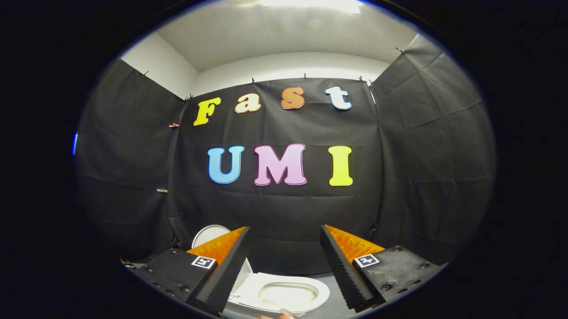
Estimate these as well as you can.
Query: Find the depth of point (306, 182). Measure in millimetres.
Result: 898 millimetres.
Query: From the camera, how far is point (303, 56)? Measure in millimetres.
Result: 1778 millimetres.
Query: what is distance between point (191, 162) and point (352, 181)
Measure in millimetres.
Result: 1282 millimetres.
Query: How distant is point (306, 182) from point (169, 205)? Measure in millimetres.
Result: 1264 millimetres.
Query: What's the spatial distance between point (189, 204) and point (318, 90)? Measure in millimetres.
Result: 1573 millimetres.
